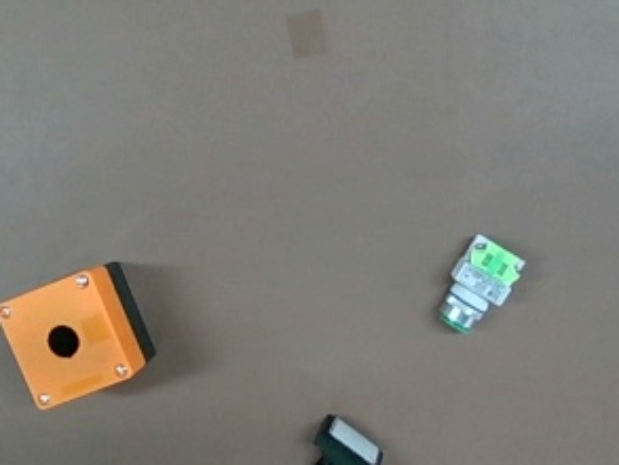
pixel [552, 421] distance from lens = 58 centimeters.
pixel [330, 368] camera distance = 59 centimeters.
pixel [404, 220] camera distance = 58 centimeters.
pixel [77, 102] depth value = 59 centimeters.
distance camera to pixel [315, 428] = 60 centimeters.
